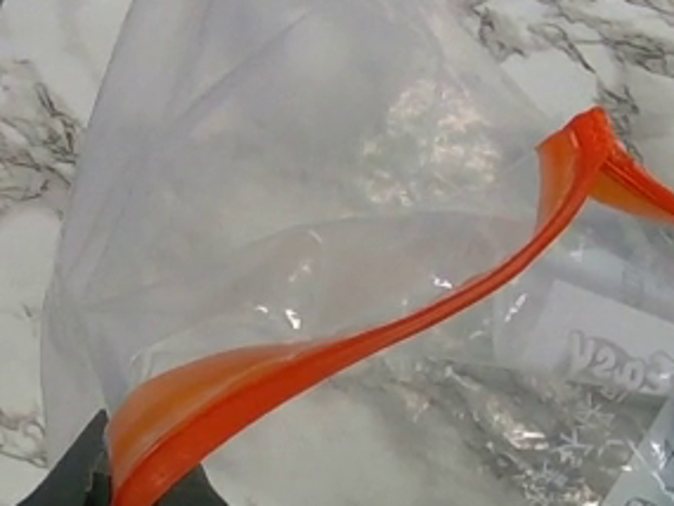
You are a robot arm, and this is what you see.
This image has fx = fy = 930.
Q1. What's the distance from my viewpoint to the point at (500, 474) (cm)? Tell me briefly.
A1. I'd estimate 39.0 cm.

Q2. Quick check: how far is the point at (670, 126) from the point at (500, 474) (cm)? Tell me briefly.
A2. Roughly 16.4 cm in a straight line.

Q3. Less than 20 cm from the camera: is that where the point at (493, 17) is?
A3. No

Q4. How much distance separates the camera from the point at (670, 126) (cm)? Tell me briefly.
A4. 42.3 cm.

